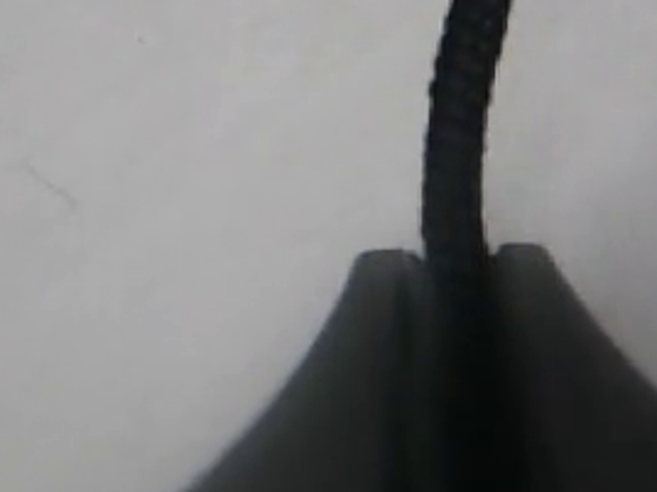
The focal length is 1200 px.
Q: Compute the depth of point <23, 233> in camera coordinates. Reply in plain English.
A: 0.210 m, roughly.
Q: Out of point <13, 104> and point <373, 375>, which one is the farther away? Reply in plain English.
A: Point <13, 104> is farther.
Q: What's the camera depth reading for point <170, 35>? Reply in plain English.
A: The camera is 0.208 m from point <170, 35>.
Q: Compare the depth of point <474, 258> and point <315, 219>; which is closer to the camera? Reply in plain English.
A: Point <474, 258> is the nearer one.
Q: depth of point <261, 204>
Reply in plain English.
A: Looks like 0.203 m.
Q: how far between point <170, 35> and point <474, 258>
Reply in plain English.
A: Just about 0.110 m.
